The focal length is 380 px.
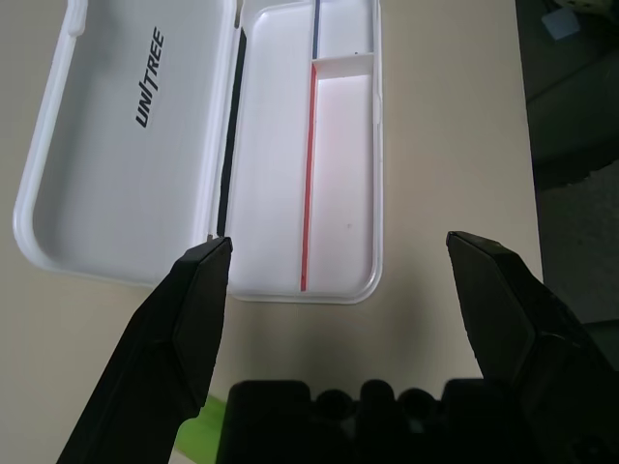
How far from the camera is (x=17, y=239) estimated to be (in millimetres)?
125

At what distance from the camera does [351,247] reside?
193 millimetres

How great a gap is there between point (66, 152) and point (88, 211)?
0.02 metres

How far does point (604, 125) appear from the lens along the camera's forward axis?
1.075 feet

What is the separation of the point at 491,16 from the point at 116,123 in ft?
0.70

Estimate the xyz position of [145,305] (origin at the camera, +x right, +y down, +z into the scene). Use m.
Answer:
(-0.037, 0.016, 0.086)

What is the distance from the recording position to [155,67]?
18.4 cm

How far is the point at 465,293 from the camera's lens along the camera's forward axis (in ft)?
0.36

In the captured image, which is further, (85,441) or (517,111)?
(517,111)

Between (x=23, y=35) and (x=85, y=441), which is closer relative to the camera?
(x=85, y=441)

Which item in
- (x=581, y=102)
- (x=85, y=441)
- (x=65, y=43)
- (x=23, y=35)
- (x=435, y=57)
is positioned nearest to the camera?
(x=85, y=441)

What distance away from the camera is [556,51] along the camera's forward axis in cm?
96.6

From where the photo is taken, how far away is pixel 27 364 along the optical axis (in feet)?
0.67

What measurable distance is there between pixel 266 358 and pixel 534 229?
0.14 meters

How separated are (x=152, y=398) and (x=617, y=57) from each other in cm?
43.7

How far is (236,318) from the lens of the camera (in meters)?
0.20

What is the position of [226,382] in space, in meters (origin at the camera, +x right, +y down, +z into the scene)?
(-0.041, 0.073, 0.187)

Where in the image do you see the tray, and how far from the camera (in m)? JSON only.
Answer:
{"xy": [343, 145], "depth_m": 0.210}
